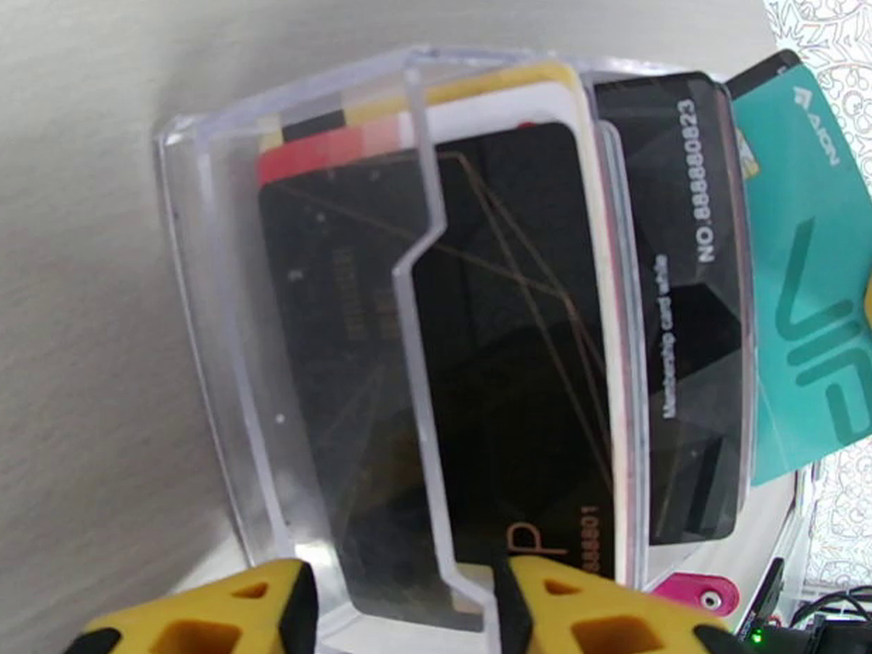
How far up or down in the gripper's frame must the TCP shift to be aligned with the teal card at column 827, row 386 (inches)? Up: 0.9in
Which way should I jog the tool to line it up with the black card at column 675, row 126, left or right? Right
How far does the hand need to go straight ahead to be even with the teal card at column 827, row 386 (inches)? 0.9in
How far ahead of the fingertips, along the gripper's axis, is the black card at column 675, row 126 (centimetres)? 3.1cm
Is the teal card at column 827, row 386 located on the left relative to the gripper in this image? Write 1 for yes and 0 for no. 0
